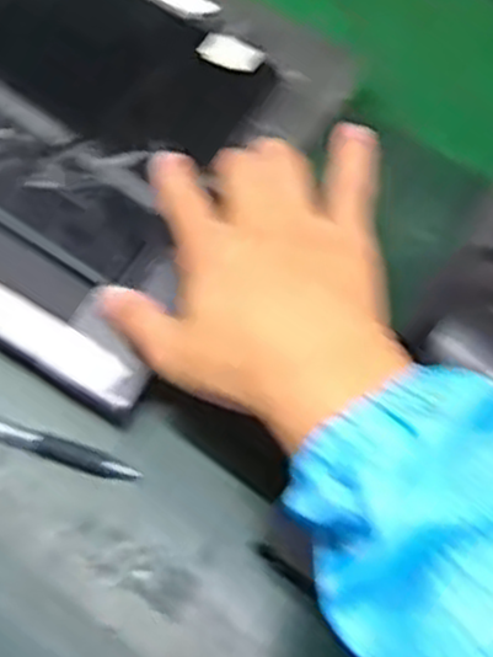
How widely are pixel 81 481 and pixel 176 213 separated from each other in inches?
5.57

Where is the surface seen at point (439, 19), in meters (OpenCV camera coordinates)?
(0.170, -0.274, 0.845)

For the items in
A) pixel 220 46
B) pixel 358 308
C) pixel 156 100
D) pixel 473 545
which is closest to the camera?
pixel 473 545

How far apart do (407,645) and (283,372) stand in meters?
0.11

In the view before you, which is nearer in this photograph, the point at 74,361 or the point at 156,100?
the point at 74,361

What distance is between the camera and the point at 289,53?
554 millimetres

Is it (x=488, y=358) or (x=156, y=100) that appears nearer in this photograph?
(x=488, y=358)

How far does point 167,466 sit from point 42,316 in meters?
0.10

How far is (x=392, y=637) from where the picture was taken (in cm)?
35.2

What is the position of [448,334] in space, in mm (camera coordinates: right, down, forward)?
(96, 2, 468)

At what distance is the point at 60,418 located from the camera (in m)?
0.49

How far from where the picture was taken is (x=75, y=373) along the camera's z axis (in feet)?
1.56

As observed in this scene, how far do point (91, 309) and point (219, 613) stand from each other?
0.521 feet

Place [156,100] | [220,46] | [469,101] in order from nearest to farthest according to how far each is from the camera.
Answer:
[220,46]
[156,100]
[469,101]

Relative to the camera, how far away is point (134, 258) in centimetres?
49.1

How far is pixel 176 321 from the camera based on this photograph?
44.0 centimetres

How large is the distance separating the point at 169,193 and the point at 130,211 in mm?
27

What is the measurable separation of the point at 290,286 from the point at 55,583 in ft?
0.59

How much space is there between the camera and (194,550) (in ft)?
1.56

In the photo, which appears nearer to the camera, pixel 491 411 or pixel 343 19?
pixel 491 411

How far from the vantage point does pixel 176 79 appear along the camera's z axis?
709 mm

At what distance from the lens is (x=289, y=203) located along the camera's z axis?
45.8 centimetres

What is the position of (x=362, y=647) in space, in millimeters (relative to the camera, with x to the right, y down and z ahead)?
(41, 114, 357)
